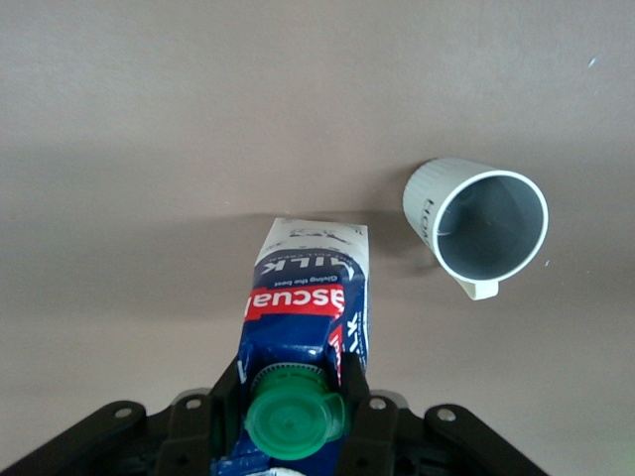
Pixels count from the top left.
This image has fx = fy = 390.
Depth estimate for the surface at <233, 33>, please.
30.5 centimeters

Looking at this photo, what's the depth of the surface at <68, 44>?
30.2 centimeters

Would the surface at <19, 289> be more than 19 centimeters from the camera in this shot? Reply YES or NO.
YES

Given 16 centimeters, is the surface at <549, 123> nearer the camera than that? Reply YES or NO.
NO

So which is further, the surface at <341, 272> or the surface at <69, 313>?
The surface at <69, 313>

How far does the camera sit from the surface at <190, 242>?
36.0 centimeters

